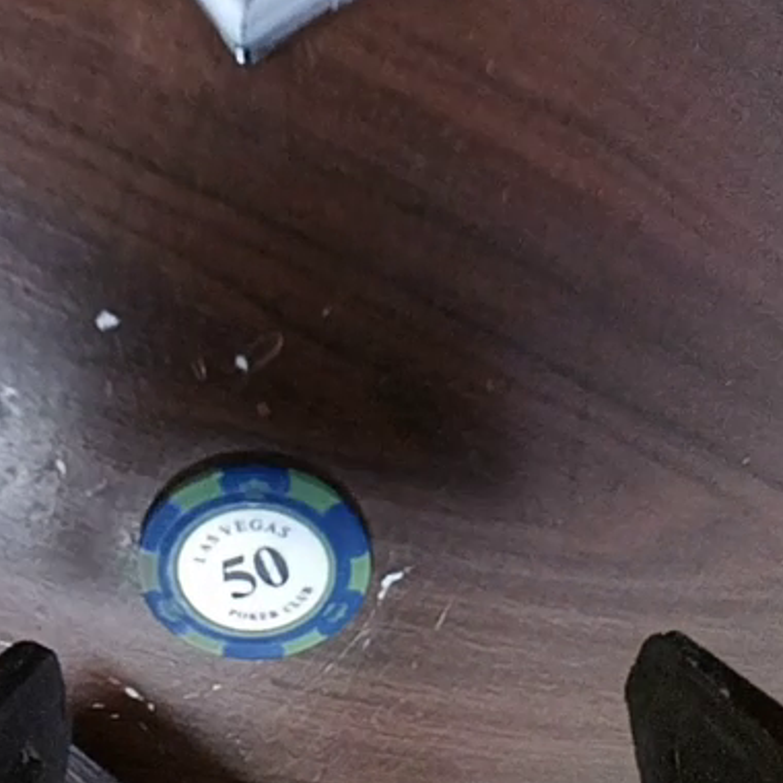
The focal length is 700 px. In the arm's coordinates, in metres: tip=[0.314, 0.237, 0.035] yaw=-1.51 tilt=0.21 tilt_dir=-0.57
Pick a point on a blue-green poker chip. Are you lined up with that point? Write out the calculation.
Blue-green poker chip: pixel (268, 499)
Spot straight below the gripper: (330, 599)
Gap right in the picture ≈ -0.010 m
Gap up in the picture ≈ 0.021 m
Picture right, in the arm's axes = (cos(yaw), sin(yaw)) = (cos(-1.51), sin(-1.51)) = (0.061, -0.998)
Picture up, in the arm's axes = (-sin(yaw), cos(yaw)) = (0.998, 0.061)
Move = gap right · picture right + gap up · picture up = -0.010 · (0.061, -0.998) + 0.021 · (0.998, 0.061) = (0.020, 0.011) m
Goal = tip + move = (0.314, 0.237) + (0.020, 0.011) = (0.334, 0.248) m
Distance to move = √(0.020² + 0.011²) = 0.023 m
Lined up (within 0.02 m)? 0.023 ≥ 0.02, so no
